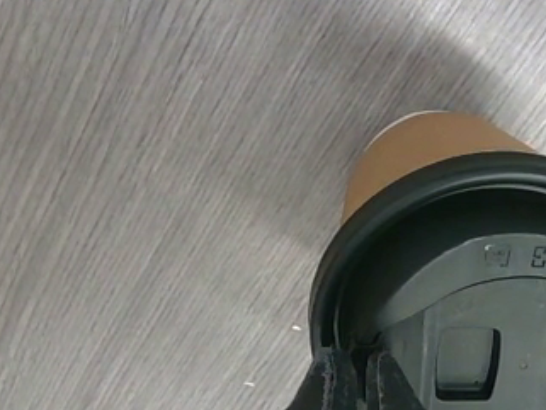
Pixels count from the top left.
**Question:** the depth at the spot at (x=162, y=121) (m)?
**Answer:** 0.243 metres, roughly.

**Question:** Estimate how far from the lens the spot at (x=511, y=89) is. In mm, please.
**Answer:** The spot at (x=511, y=89) sits about 229 millimetres away.

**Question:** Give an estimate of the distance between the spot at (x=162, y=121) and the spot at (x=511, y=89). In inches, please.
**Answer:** Just about 4.8 inches.

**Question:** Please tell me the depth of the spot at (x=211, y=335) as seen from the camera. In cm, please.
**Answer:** The camera is 27.5 centimetres from the spot at (x=211, y=335).

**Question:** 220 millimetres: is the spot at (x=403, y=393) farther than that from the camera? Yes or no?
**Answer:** no

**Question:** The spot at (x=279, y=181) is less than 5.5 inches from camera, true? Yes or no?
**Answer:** no

